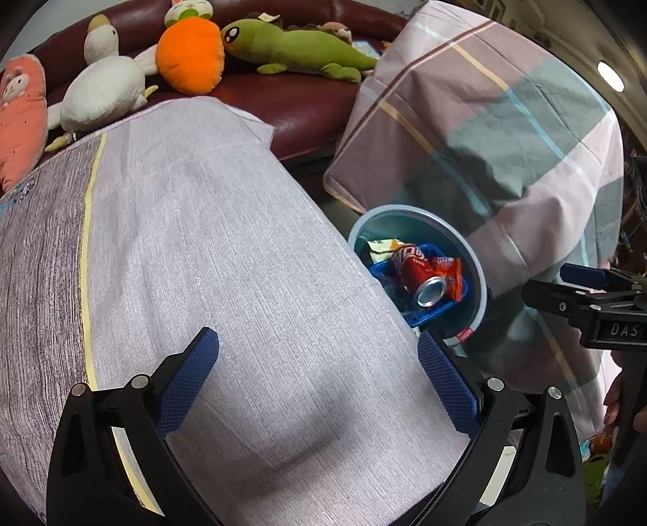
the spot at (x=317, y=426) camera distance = 0.15 metres
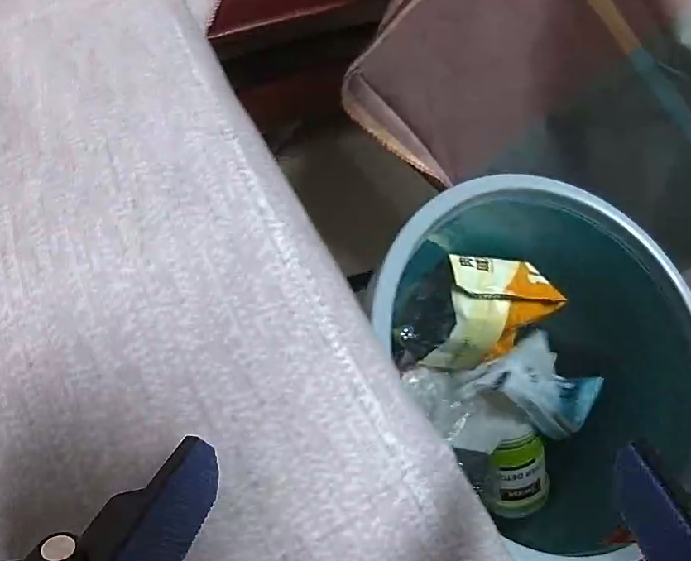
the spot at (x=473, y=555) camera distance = 0.14 metres
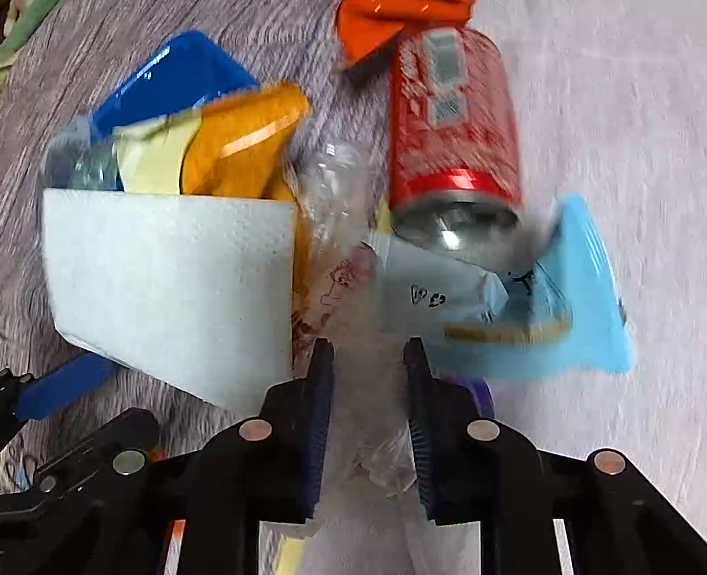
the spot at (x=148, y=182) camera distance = 0.14 metres
